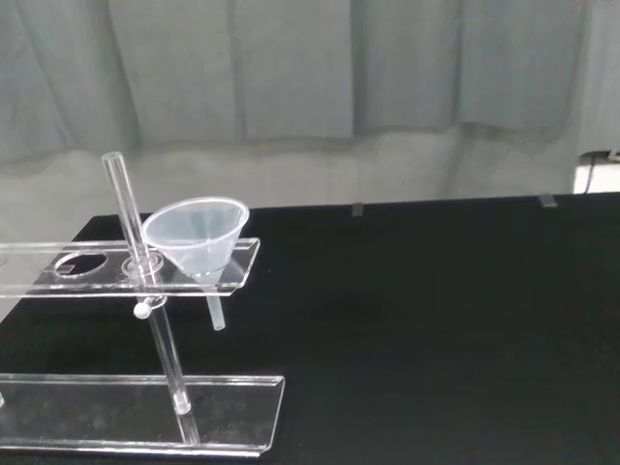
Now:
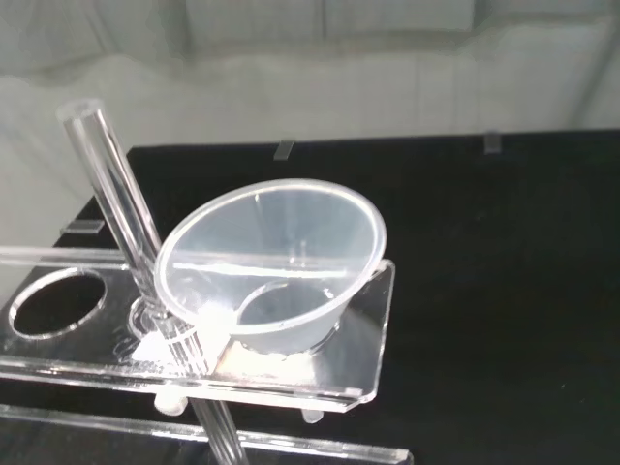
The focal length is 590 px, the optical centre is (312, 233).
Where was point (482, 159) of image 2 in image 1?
[350, 219]
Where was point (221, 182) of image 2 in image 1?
hidden
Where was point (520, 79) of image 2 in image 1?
[387, 173]
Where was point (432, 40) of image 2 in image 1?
[322, 143]
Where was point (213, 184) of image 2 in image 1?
hidden
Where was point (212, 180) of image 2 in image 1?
hidden
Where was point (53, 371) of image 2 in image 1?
[81, 291]
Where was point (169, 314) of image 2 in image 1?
[143, 263]
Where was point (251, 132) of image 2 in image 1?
hidden
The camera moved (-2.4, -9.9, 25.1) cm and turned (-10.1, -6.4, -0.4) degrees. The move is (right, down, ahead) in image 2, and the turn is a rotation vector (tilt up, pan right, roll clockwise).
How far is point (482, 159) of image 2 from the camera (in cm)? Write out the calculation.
Same point in image 1: (350, 219)
Lens distortion: small
Without the rotation = (350, 219) rotated by (10.1, 6.4, 0.4) degrees = (419, 113)
Parallax in x = 419 - 482 = -63 px
Pixels from centre = 419 - 312 = 107 px
Depth = (focal length × move right - pixels from centre × move ahead) / parallax = (590 × (-2.4) - 107 × 25.1) / (-63) = (-1416 - 2685.7) / (-63) = -4101.7 / (-63) = 65.1 cm
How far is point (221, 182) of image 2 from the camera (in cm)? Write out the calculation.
Same point in image 1: hidden, so can't triangulate
Depth by eye ≈ 71.2 cm
